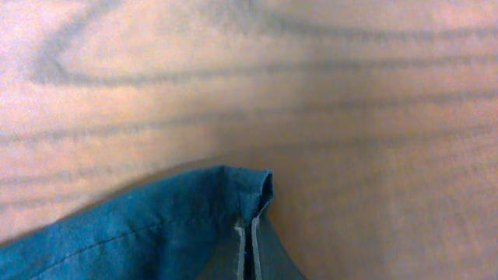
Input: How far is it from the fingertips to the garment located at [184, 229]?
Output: 1.0 inches
